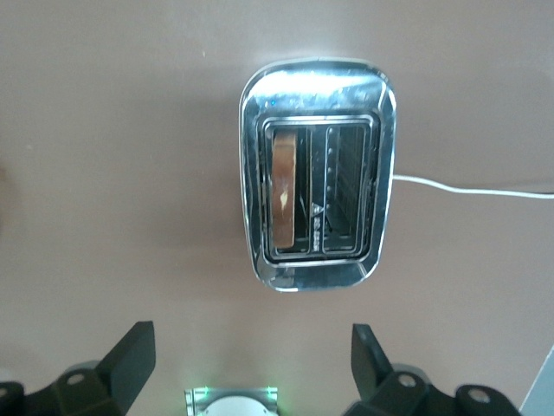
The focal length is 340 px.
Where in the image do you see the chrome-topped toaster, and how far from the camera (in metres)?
(317,86), 0.302 metres

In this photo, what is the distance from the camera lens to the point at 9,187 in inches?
20.23

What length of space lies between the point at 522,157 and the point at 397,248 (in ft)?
0.799

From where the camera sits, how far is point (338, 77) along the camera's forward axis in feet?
0.987

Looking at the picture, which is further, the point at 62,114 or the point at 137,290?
the point at 137,290

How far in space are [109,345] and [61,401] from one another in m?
0.647

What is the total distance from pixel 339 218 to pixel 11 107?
48.3 cm

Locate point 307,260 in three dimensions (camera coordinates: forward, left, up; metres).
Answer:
(0.378, -0.032, -0.057)

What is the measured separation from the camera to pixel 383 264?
1.975ft

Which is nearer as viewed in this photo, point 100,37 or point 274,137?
point 274,137

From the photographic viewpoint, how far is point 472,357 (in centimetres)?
70.3

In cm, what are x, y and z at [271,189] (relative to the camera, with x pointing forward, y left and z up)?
(34.4, 0.8, 2.0)

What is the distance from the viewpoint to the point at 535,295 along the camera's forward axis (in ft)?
2.114

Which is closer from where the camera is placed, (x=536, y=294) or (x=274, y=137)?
(x=274, y=137)

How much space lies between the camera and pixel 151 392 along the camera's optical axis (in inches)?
27.62

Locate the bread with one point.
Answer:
(282,190)

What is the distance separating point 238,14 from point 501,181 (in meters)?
0.483

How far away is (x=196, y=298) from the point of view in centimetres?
61.2

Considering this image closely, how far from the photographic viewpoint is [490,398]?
0.093m
